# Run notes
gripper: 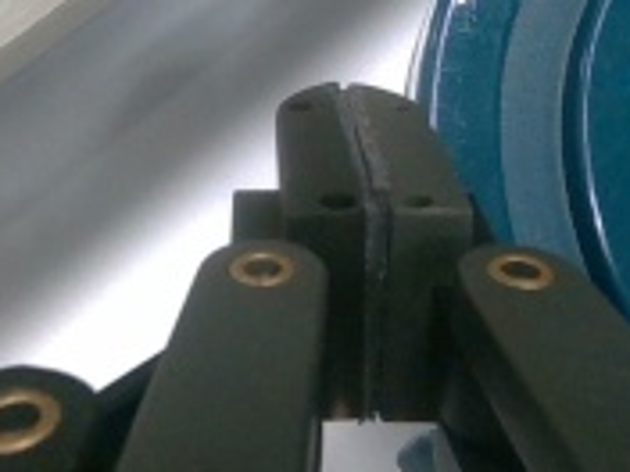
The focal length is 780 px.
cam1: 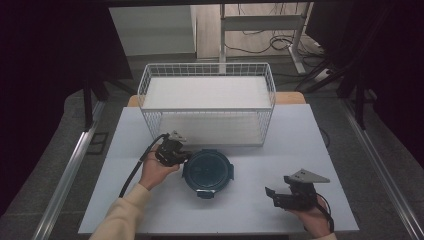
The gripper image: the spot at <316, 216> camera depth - 8.6 centimetres
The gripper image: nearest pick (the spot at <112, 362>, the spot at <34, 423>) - the spot at <34, 423>
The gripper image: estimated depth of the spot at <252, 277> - 8.0 centimetres
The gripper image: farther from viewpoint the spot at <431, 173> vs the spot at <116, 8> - the spot at <116, 8>
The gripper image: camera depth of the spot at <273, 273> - 8.0 centimetres
